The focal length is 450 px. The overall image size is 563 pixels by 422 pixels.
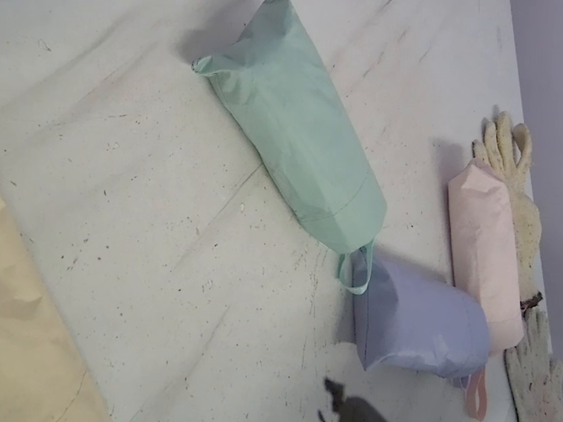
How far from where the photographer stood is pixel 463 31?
1.900ft

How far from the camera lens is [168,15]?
0.270m

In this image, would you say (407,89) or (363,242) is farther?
(407,89)

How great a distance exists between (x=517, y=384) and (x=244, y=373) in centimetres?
43.4

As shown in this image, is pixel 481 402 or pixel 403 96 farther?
pixel 481 402

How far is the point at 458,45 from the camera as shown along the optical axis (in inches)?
22.32

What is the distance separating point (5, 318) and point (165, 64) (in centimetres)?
16.5

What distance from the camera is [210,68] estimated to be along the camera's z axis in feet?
0.888

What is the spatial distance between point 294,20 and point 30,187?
0.186 meters

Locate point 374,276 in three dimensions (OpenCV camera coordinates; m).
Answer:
(0.067, 0.046, 0.390)

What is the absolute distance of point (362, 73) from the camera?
0.427m

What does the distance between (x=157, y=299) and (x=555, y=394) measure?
0.623 m

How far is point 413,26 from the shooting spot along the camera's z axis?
0.495 metres

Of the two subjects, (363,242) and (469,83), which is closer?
(363,242)

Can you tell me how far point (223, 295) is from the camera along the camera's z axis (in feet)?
0.992

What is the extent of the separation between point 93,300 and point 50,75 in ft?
0.379

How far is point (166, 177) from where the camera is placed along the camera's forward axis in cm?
26.9

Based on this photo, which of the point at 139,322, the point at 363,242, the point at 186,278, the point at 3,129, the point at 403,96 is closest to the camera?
the point at 3,129

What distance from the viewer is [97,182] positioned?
0.772 ft

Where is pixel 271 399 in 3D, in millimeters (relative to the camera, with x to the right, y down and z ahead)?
(-11, 121, 333)

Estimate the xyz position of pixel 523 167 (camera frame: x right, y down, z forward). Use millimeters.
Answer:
(289, -56, 652)

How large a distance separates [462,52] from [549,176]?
0.276 meters

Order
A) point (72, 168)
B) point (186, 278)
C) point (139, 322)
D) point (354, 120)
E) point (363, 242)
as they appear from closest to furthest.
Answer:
point (72, 168)
point (139, 322)
point (186, 278)
point (363, 242)
point (354, 120)
